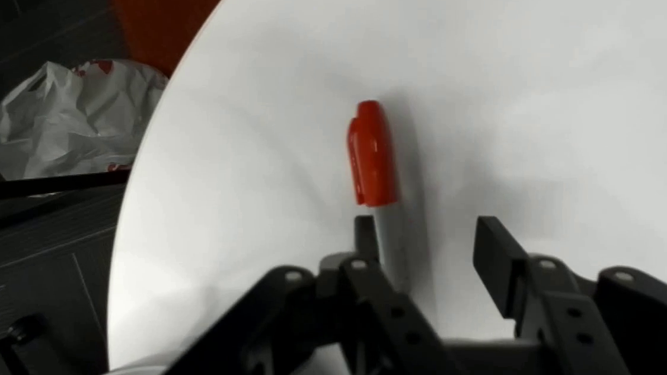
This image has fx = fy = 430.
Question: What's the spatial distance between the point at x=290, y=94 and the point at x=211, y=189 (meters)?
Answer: The actual distance between the point at x=290, y=94 and the point at x=211, y=189 is close to 0.069 m.

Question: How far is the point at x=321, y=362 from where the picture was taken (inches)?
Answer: In camera coordinates, the point at x=321, y=362 has a depth of 9.3 in.

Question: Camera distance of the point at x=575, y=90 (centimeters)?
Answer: The range from the camera to the point at x=575, y=90 is 19.5 cm.

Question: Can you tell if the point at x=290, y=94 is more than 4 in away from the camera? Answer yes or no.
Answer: yes

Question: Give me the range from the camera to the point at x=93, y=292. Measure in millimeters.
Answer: From the viewpoint of this photo, the point at x=93, y=292 is 1191 mm away.

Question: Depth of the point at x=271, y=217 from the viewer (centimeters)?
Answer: The range from the camera to the point at x=271, y=217 is 23.6 cm.

